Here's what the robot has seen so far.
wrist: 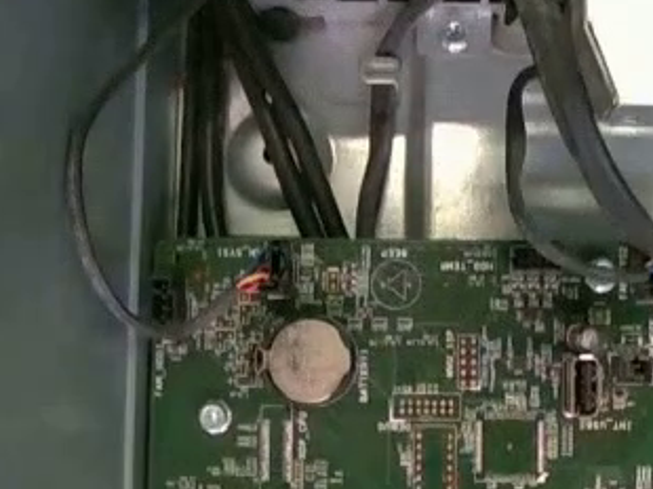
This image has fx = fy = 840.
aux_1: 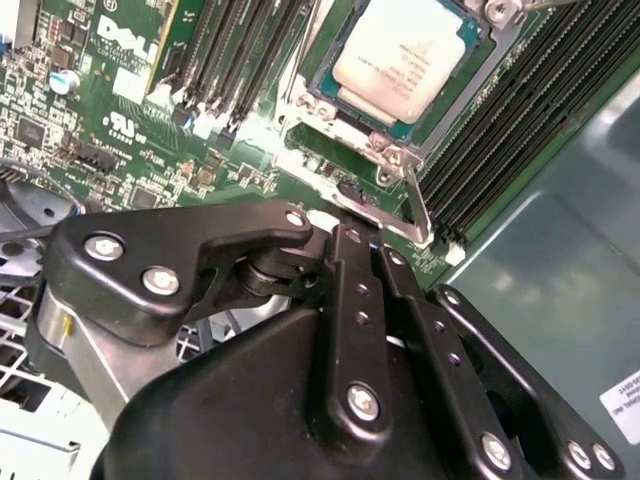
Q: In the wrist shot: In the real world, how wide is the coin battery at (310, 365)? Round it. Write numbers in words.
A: two centimetres
